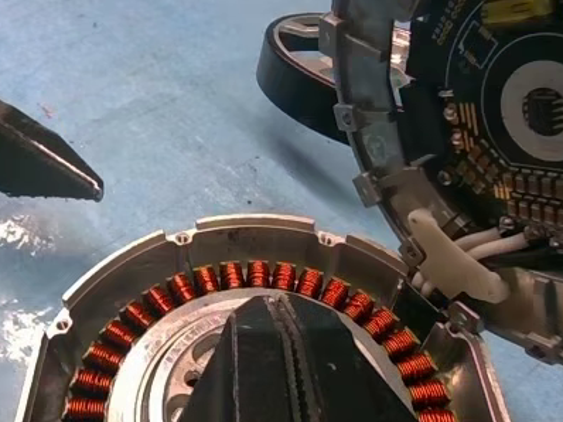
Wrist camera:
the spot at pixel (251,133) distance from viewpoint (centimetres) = 20.4
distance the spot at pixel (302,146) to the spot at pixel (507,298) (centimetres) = 10.8
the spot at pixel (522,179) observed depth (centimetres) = 9.7
